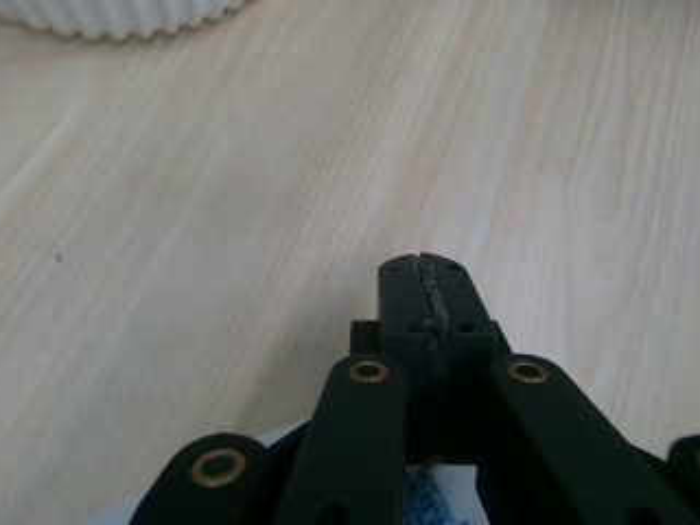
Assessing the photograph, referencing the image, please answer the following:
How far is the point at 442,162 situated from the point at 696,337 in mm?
93

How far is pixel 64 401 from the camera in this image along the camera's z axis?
11.2 cm

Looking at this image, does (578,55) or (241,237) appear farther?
(578,55)

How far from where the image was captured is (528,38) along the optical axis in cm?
16.9

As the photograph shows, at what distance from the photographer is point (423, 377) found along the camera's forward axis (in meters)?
0.078

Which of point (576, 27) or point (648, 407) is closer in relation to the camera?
point (648, 407)

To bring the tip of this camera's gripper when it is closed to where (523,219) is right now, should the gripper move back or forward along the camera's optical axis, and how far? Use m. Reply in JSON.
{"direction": "forward", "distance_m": 0.029}

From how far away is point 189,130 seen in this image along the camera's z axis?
0.458ft

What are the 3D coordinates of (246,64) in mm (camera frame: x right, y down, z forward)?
(-32, -62, 150)

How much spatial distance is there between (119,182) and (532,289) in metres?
0.119

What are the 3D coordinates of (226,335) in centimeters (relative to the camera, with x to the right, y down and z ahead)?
(-3.1, 1.8, 12.1)

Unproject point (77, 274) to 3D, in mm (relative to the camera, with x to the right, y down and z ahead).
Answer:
(-68, 3, 122)

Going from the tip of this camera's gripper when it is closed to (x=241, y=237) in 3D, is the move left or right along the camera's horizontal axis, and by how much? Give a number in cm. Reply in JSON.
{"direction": "left", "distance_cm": 4.5}

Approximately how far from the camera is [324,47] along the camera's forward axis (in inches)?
6.14

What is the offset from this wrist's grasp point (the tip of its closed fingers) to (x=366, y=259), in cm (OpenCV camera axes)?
(-1.1, -0.8, 1.9)

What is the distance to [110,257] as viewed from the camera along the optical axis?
124mm

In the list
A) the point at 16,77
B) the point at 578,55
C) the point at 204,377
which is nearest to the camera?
the point at 204,377

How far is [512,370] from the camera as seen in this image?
7.1cm

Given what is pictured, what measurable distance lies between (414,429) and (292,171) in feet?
0.279

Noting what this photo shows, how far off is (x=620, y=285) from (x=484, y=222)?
1.79 inches

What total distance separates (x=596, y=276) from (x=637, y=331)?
0.064ft

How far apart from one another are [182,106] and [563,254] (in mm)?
121

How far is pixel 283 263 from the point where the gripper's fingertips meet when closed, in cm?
3.8

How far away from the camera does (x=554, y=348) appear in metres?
0.129

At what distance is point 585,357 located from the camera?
129mm

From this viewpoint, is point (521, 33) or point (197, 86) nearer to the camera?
point (197, 86)

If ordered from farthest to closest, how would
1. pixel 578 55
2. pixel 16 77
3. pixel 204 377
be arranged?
pixel 578 55
pixel 16 77
pixel 204 377
